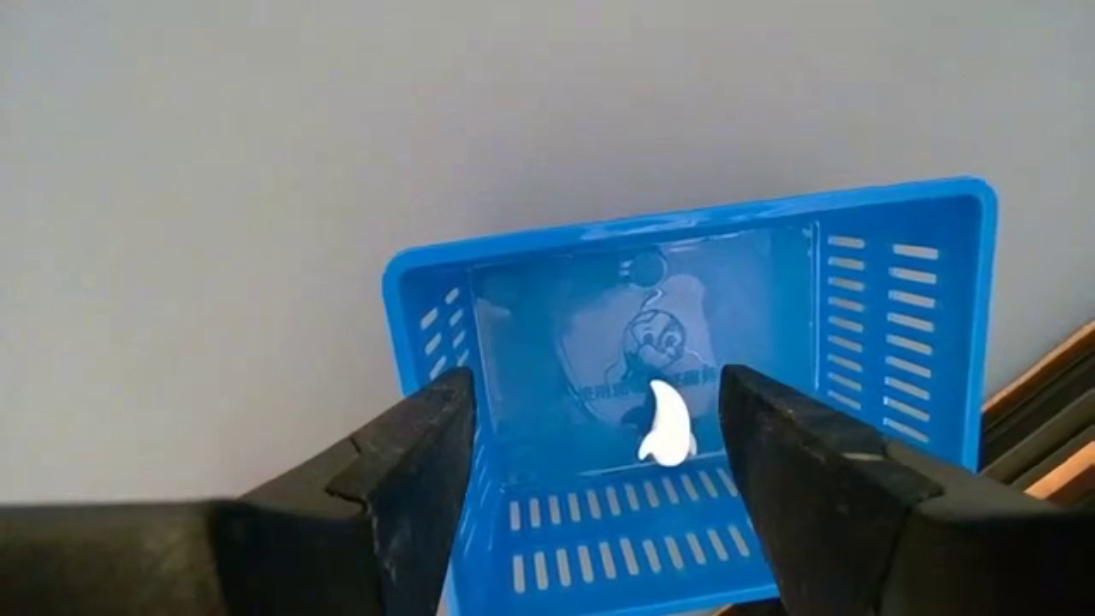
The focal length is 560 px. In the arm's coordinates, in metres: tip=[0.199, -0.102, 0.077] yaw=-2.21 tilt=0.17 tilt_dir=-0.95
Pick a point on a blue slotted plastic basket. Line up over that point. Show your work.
Blue slotted plastic basket: pixel (890, 293)
Where the gripper would land: (558, 314)
Gap right in the picture ≈ 0.099 m
Gap up in the picture ≈ 0.011 m
Picture right, in the arm's axes = (cos(yaw), sin(yaw)) = (cos(-2.21), sin(-2.21)) = (-0.597, -0.803)
Picture up, in the arm's axes = (-sin(yaw), cos(yaw)) = (0.803, -0.597)
Move = gap right * picture right + gap up * picture up = 0.099 * (-0.597, -0.803) + 0.011 * (0.803, -0.597) = (-0.050, -0.086) m
Target = tip + move = (0.199, -0.102) + (-0.050, -0.086) = (0.149, -0.188) m
Distance to move = sqrt((-0.050)^2 + (-0.086)^2) = 0.099 m
Lined up before moving (within 0.02 m)? 0.099 >= 0.02, so no
